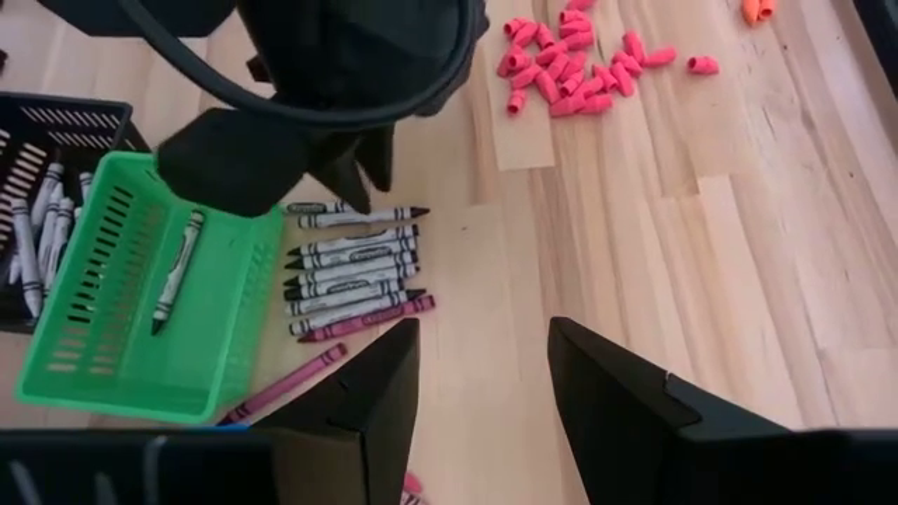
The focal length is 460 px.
To aim at the black basket @ 58,128, where should the TCP go, across and up or down?
Answer: left: 11.4 in; up: 1.1 in
Along the approach axis only, how far from the fingertips to the black basket @ 58,128?
Answer: 9.5 in
Figure out whether the grey crayon @ 403,232 lies left or right of the hand.
Answer: left
distance from camera to the grey crayon @ 403,232?
Answer: 12.2 in
